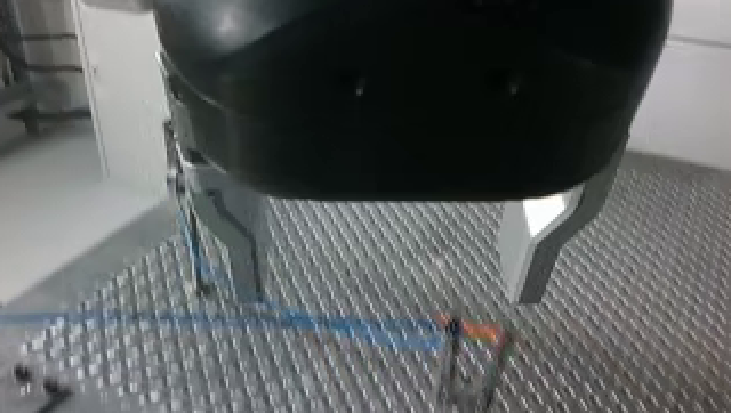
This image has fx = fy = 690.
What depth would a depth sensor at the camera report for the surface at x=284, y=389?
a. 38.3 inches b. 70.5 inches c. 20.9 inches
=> c. 20.9 inches
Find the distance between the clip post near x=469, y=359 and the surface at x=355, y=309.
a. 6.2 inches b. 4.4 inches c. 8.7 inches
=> b. 4.4 inches
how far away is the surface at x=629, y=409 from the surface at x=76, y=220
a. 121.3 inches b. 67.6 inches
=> b. 67.6 inches
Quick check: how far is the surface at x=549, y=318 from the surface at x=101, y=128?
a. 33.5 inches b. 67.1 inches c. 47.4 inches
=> b. 67.1 inches
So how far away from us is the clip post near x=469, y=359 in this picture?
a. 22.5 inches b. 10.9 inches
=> a. 22.5 inches
